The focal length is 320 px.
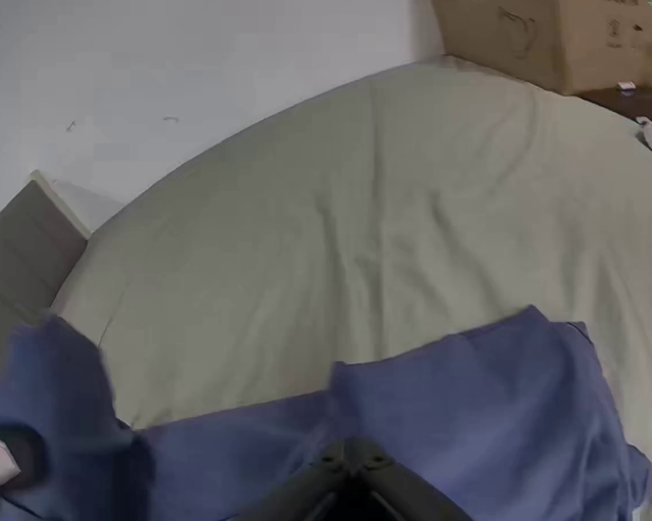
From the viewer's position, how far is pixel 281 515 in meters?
0.054

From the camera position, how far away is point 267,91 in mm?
972

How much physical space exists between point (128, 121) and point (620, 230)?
50.46 inches

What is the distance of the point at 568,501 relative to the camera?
109mm

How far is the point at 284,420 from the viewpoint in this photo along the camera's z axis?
0.742 ft

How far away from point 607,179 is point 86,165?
144.5 centimetres

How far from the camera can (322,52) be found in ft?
2.989

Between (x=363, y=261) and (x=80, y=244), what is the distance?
1260mm

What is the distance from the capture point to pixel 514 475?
0.131 meters

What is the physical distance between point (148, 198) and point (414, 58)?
3.204 feet

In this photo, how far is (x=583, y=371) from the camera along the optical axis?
15.4 centimetres

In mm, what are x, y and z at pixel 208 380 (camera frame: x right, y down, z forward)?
(-120, 117, 298)

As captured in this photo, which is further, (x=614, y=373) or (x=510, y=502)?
(x=614, y=373)

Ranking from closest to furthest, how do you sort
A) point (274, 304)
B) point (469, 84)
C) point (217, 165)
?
point (274, 304) → point (469, 84) → point (217, 165)

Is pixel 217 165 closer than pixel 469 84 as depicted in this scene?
No

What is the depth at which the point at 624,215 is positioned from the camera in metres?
0.235

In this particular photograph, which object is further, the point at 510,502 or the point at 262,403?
the point at 262,403

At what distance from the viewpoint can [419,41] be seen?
90.4 cm

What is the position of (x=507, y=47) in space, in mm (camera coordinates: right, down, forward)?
(403, -515, 578)

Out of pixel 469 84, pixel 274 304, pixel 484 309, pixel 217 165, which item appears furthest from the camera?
pixel 217 165

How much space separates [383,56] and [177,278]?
3.056 ft

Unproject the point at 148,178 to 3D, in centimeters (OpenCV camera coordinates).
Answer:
(-65.8, -32.2, 108.0)

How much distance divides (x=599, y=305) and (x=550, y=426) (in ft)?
0.373
